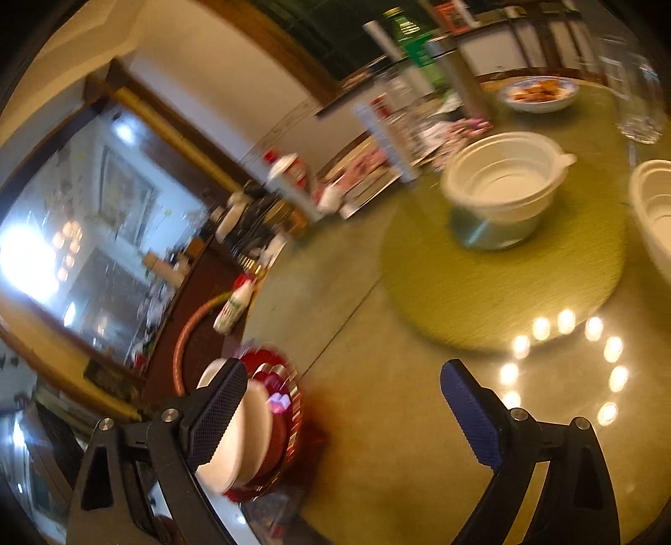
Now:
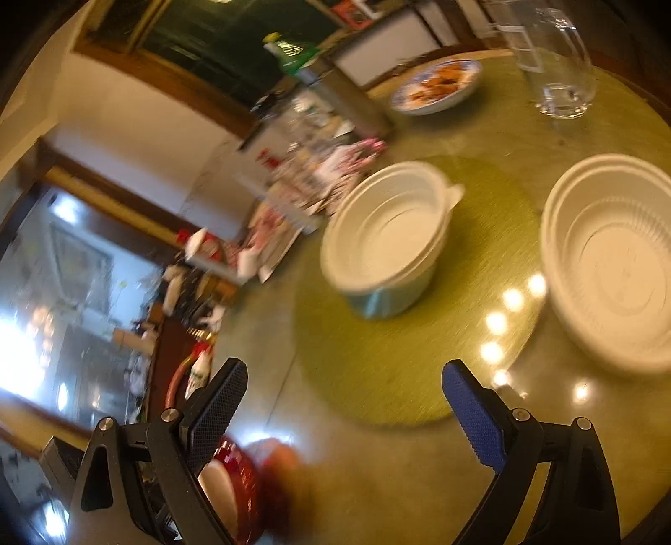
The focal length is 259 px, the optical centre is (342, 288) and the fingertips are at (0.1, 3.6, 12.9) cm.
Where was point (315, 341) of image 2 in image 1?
[408, 266]
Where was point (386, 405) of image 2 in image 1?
[474, 327]
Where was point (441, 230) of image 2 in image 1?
[554, 184]
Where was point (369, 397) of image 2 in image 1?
[459, 318]
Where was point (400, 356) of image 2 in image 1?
[498, 284]
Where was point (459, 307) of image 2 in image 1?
[558, 252]
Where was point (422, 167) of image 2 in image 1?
[539, 138]
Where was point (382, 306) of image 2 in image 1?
[485, 239]
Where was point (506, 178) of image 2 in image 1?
[595, 172]
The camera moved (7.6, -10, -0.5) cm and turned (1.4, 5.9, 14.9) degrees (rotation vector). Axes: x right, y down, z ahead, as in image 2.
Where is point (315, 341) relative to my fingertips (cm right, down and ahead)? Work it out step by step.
In image 1: (408, 266)
Lens distortion: small
Without the rotation = (408, 266) rotated by (-1.4, -5.9, -14.9) degrees = (374, 260)
Shift in y = 260 - 341 = -81 px
Pixels from centre = 260 - 288 = -28 px
Depth = (focal length * move down - pixels from centre * move ahead) / shift = (259 * (-10) - (-28) * (-0.5)) / (-81) = (-2590 - 14) / (-81) = -2604 / (-81) = 32.1 cm
Right of the camera = (x - centre x) * depth / focal length = (315 - 342) * 32.1 / 259 = -3.3 cm
Down from the camera = (y - centre y) * depth / focal length = (341 - 288) * 32.1 / 259 = 6.6 cm
Offset = (right, down, depth) - fingertips = (-3.3, 6.6, 32.1) - (0.1, 3.6, 12.9) = (-3.4, 3.0, 19.2) cm
Between the fingers? no
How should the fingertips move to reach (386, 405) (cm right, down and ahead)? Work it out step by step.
In image 1: (474, 327)
Lens distortion: too large to triangulate
Depth: about 22.3 cm
Right of the camera: about 4.1 cm
Down from the camera: about 11.0 cm
Offset = (right, down, depth) - fingertips = (4.1, 11.0, 22.3) - (0.1, 3.6, 12.9) = (4.0, 7.4, 9.4) cm
Between the fingers? no
